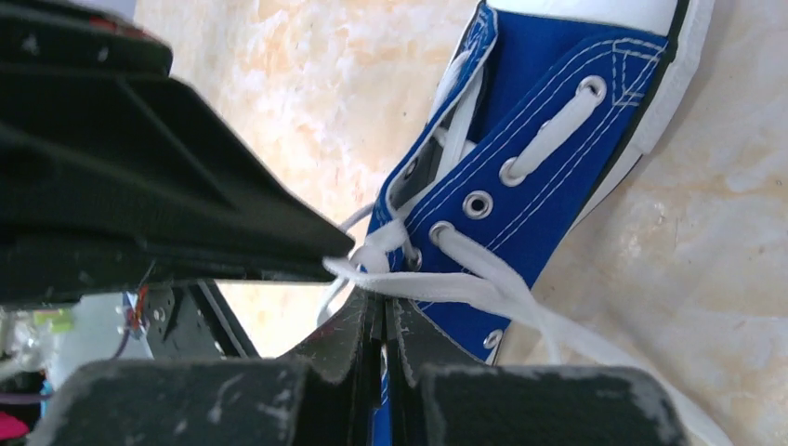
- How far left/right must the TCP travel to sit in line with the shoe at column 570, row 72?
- right: 0.058 meters
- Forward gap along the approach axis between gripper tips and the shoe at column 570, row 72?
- ~0.035 meters
